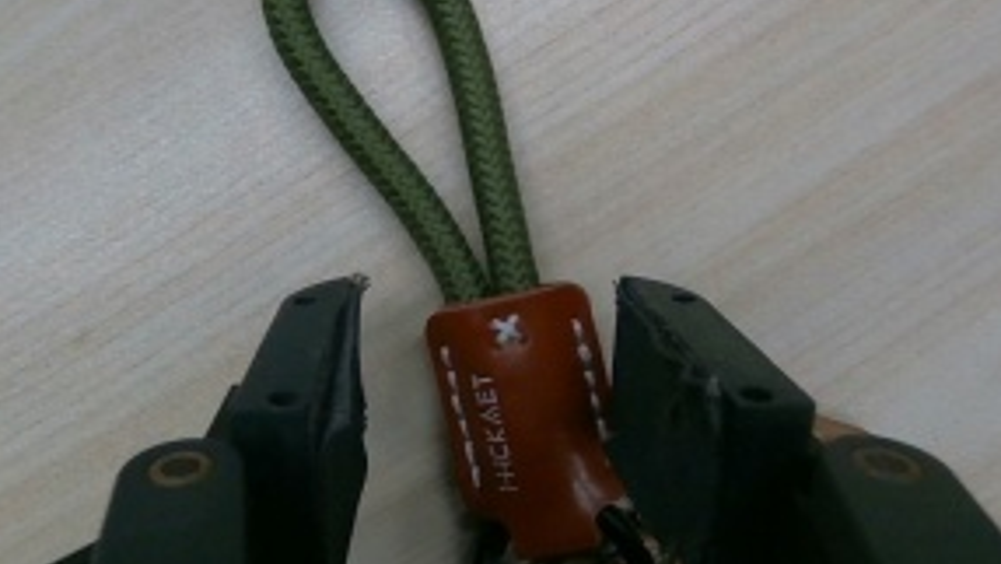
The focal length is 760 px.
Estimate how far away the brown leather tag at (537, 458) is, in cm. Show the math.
Physical size ~ 3.6 cm
Endpoints: (504, 298), (558, 555)
Apparent size = sqrt((558 - 504)**2 + (555 - 298)**2) = 263 px
Distance from the camera = focal length * physical size / apparent size = 760 * 3.6 / 263 = 10.4 cm
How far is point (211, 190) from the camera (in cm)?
12.0
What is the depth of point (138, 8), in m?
0.119
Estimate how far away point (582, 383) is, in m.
0.099
